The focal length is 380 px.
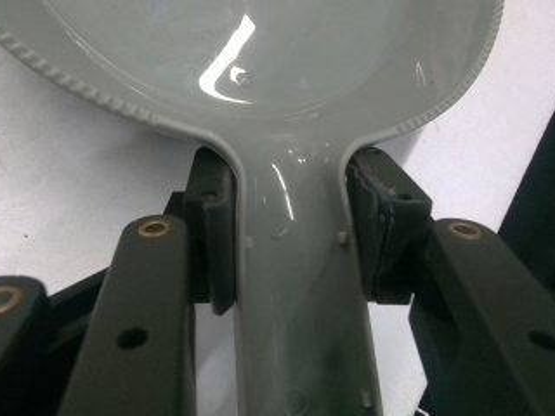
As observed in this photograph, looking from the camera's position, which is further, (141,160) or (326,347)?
(141,160)

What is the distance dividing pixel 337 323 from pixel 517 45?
6.84 inches

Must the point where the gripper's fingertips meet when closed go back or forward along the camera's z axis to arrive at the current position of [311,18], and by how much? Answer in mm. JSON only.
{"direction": "forward", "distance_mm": 25}

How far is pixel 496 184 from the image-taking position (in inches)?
6.44

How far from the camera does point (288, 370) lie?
8.1 centimetres

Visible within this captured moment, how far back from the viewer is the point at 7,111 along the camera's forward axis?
10.6 centimetres

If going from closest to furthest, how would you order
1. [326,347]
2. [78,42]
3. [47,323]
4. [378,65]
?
[47,323], [326,347], [78,42], [378,65]

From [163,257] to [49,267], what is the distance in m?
0.056

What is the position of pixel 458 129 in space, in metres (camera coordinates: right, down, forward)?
(0.076, -0.033, 0.161)

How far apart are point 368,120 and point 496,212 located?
8.5 centimetres

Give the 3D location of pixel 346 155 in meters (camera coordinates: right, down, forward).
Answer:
(0.018, -0.014, 0.100)

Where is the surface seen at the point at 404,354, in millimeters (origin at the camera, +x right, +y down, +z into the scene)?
(46, 53, 136)

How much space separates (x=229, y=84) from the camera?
0.386 feet

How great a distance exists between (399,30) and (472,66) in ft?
0.109

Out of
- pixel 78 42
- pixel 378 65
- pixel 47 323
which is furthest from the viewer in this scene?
pixel 378 65

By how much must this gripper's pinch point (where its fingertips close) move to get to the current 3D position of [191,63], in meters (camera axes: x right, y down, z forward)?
(-0.027, -0.040, 0.006)

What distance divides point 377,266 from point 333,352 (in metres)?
0.021

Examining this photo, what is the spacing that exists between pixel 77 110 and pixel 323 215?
0.081 m

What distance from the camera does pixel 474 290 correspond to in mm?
63

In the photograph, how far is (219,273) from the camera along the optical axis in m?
0.083

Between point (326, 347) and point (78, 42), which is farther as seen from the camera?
point (78, 42)

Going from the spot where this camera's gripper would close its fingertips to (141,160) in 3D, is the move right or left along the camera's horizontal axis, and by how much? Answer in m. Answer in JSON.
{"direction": "left", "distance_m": 0.044}

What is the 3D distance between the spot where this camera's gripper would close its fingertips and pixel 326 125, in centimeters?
2.5

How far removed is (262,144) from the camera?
0.339ft

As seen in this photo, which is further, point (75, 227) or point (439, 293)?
point (75, 227)

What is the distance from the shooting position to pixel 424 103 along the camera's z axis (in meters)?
0.116

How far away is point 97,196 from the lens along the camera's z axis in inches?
4.35
